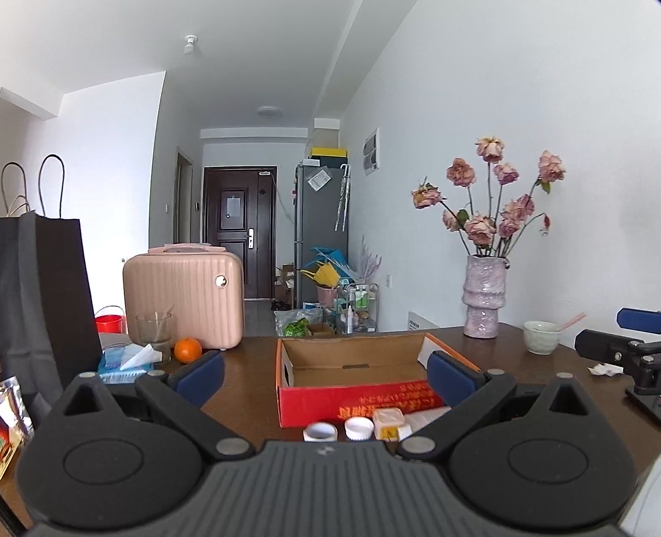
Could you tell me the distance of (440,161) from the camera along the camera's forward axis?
1.47 metres

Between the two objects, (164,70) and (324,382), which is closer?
(324,382)

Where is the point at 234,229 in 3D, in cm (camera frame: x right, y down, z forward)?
(-151.3, -61.9, 485.0)

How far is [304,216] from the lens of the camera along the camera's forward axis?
331.9 centimetres

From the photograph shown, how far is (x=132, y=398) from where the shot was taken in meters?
0.08

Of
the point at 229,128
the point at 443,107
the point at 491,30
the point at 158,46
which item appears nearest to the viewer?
the point at 491,30

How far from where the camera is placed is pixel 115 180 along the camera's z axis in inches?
95.10

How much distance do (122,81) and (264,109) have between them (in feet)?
6.24

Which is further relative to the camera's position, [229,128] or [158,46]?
[229,128]

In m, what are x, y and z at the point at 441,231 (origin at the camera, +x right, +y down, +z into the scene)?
(0.552, -0.185, 1.513)

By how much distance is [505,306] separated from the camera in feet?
3.32

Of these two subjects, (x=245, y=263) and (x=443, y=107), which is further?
(x=245, y=263)

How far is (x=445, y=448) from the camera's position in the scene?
5.7cm

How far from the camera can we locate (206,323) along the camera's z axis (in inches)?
27.64

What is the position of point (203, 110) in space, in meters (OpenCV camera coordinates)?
(-1.648, -2.068, 3.555)

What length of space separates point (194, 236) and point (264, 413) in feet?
14.60

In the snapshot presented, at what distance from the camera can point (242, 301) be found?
0.74 meters

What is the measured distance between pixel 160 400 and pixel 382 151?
2472 millimetres

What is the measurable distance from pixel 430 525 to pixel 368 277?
2.69m

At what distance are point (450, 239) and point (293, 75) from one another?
248.6 cm

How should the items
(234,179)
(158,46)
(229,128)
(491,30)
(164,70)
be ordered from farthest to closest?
(234,179)
(229,128)
(164,70)
(158,46)
(491,30)

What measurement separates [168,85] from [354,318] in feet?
9.60

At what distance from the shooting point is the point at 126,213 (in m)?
2.48
